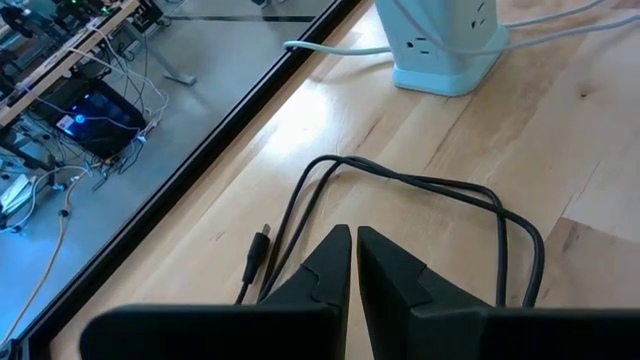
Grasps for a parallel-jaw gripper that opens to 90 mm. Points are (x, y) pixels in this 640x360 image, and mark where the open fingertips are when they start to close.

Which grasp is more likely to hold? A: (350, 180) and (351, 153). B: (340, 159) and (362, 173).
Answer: A

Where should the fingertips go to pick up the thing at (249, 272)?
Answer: [[397, 197], [402, 162]]

